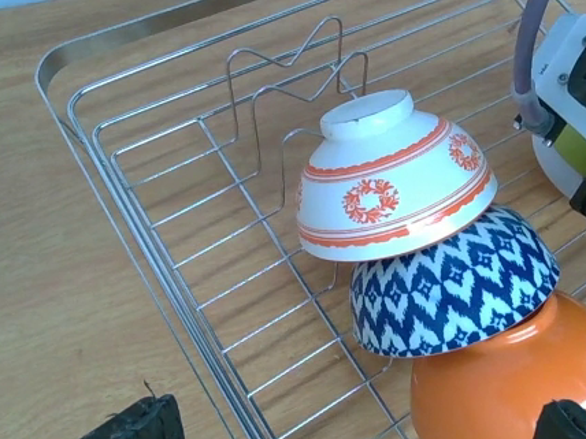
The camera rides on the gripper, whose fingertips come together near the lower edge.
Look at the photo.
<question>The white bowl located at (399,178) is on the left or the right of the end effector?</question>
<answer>right</answer>
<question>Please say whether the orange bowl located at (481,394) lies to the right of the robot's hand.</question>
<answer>yes</answer>
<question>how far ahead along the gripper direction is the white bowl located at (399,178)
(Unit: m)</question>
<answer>0.156 m</answer>
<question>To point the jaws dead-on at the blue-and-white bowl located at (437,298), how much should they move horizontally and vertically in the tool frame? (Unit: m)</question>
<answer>0.035 m right, 0.055 m down</answer>
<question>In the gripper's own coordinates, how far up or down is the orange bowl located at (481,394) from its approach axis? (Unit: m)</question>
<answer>0.088 m down</answer>
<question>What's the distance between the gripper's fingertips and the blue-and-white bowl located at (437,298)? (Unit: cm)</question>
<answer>14.7 cm</answer>
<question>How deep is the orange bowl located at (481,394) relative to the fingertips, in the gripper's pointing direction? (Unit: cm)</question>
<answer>10.8 cm</answer>
